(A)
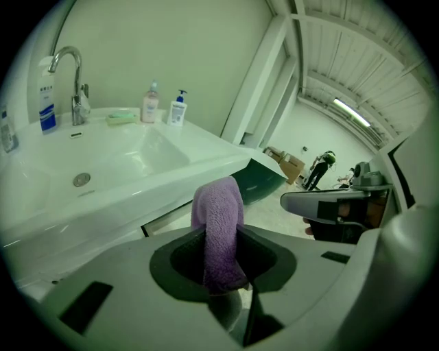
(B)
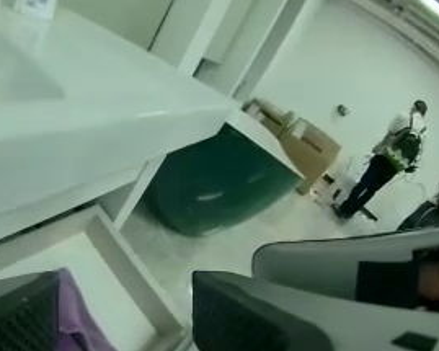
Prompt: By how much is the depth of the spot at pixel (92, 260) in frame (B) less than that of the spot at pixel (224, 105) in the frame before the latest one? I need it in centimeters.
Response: 70.1

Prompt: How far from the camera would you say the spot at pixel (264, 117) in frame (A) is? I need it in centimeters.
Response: 185.0

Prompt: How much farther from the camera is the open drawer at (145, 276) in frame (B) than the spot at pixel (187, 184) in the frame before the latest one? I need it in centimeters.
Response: 16.7

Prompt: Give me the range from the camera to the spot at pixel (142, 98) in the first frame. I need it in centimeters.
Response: 45.9

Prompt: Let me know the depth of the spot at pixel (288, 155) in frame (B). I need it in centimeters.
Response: 281.2

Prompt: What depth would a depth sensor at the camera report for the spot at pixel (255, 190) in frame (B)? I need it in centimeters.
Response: 95.5

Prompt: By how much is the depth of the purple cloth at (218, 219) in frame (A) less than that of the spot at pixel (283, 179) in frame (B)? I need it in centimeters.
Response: 79.4

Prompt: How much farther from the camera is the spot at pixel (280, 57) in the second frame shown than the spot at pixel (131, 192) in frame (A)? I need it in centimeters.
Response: 293.3

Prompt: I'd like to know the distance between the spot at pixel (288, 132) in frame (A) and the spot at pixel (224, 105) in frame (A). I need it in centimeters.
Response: 347.3

